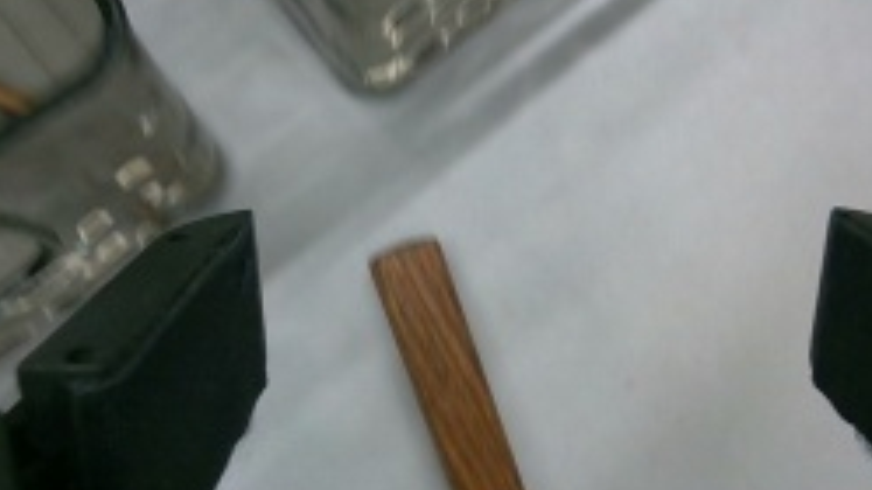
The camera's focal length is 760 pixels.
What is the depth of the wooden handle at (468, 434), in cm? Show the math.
Physical size ≈ 1.5 cm
Edges: (436, 446), (503, 423)
Size in the image = √((503 − 436)² + (446 − 423)²) = 71 px
Depth = focal length × physical size ÷ size in the image = 760 × 1.5 ÷ 71 = 16.1 cm
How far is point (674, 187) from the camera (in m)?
0.191
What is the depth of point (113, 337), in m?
0.068
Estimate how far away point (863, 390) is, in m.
0.089
